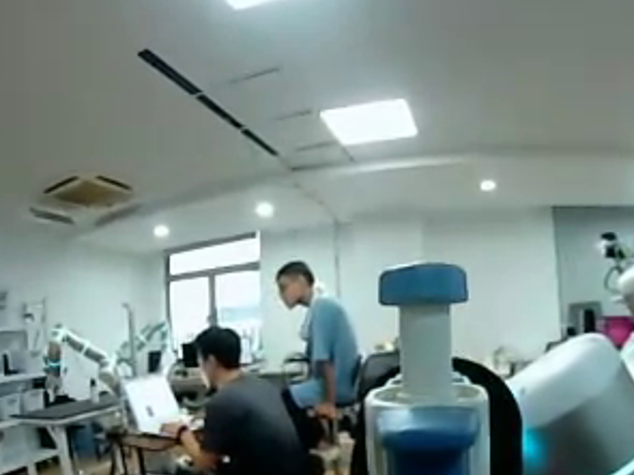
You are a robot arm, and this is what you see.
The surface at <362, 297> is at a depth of 5.43 m.
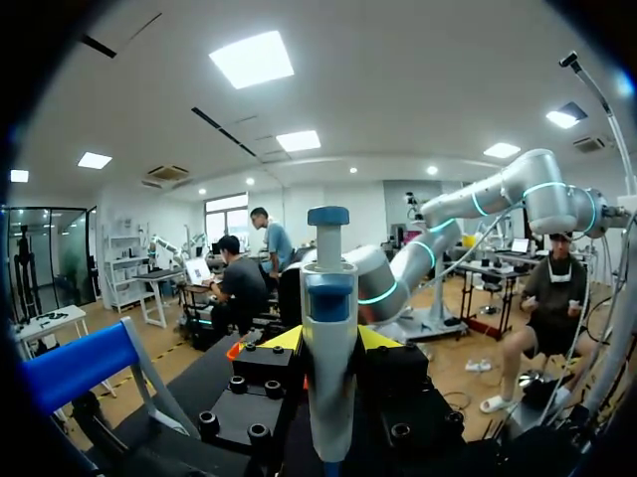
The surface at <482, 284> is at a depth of 3.41 m.
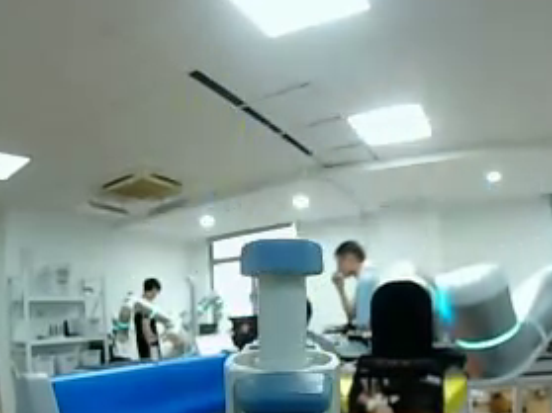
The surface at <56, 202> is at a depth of 4.56 m.
